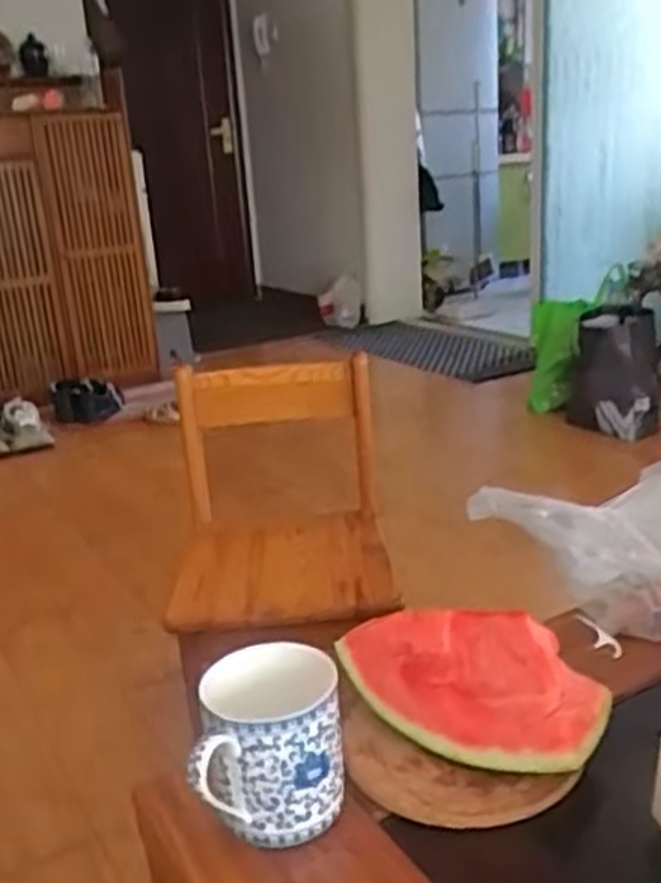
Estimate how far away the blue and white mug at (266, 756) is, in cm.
58.5
